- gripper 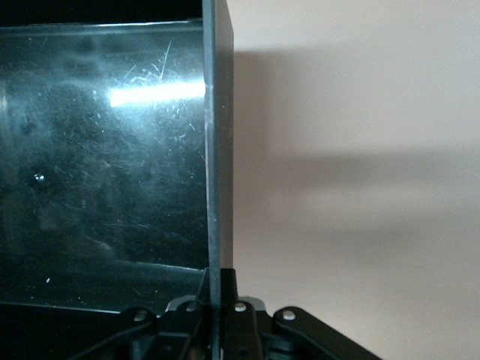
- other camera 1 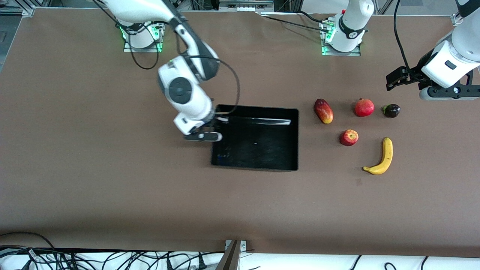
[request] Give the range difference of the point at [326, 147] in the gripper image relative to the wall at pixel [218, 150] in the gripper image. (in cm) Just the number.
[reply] 14.7
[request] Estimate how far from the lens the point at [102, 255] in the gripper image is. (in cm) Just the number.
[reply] 22.1
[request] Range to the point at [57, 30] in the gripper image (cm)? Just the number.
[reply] 18.3
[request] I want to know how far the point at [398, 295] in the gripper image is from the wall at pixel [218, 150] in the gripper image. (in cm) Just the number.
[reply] 26.2
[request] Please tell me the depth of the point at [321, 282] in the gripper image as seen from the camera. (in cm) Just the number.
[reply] 28.6
